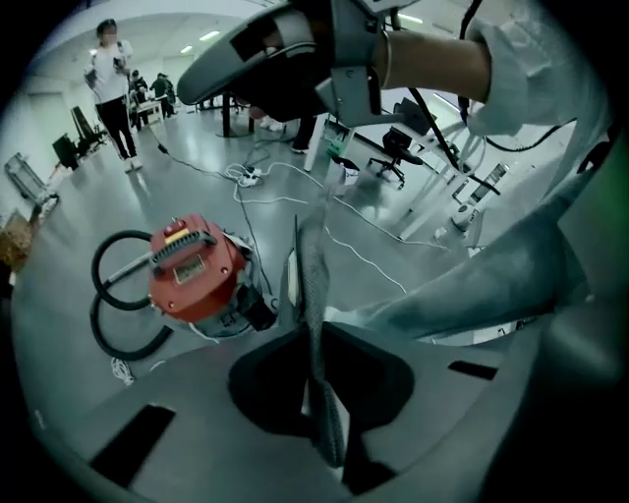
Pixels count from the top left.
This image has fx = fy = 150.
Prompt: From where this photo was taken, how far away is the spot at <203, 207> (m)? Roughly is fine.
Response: 0.85 meters or so.

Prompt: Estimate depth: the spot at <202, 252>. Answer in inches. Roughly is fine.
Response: It's about 10 inches away.

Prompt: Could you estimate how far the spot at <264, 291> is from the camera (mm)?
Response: About 698 millimeters from the camera.

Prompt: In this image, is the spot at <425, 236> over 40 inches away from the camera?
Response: Yes

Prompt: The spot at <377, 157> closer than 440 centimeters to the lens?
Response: Yes

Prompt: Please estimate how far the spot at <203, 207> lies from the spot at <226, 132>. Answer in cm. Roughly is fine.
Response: ~146 centimeters

